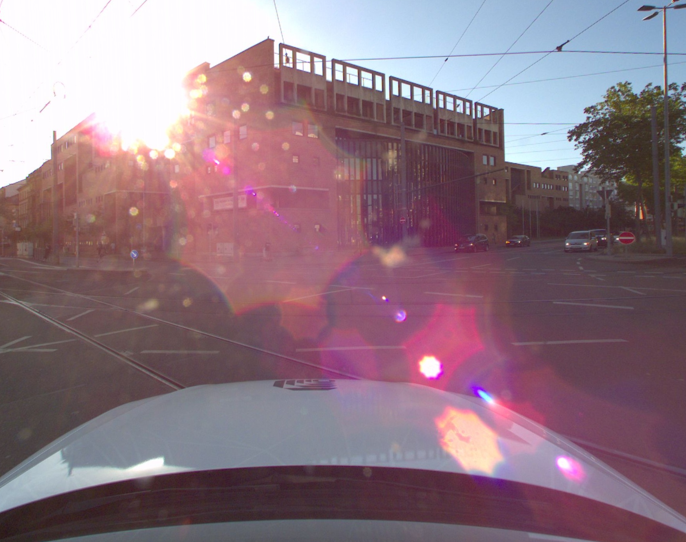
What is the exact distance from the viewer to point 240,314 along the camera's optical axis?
7.68 metres

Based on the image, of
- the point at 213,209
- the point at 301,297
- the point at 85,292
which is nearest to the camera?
the point at 301,297

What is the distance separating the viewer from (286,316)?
7482 mm

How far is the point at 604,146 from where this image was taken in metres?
35.3

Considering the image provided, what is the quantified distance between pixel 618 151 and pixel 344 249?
78.2 ft

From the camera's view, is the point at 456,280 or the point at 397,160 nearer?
the point at 456,280

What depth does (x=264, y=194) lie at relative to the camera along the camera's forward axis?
3526 cm

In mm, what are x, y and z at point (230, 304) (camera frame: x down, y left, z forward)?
(778, 2670, 8680)

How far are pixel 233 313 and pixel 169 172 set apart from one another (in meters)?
50.7

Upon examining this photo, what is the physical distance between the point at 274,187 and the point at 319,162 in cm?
587

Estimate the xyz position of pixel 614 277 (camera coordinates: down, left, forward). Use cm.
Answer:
(14, -866, 1348)

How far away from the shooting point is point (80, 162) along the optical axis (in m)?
56.9

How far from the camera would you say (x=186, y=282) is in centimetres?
1332

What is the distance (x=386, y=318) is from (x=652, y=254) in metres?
23.6

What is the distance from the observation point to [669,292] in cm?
1038

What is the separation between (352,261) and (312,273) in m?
11.0

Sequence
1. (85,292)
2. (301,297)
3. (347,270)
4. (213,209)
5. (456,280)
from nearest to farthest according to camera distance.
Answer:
(301,297)
(85,292)
(456,280)
(347,270)
(213,209)

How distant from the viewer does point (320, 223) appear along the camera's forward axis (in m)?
37.8

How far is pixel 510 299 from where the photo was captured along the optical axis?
940 cm

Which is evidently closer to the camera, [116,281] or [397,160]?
[116,281]

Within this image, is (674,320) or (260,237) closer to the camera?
(674,320)

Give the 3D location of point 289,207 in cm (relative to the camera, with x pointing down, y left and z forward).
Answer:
(-596, 529, 3541)

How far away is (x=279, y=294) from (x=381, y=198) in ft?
119
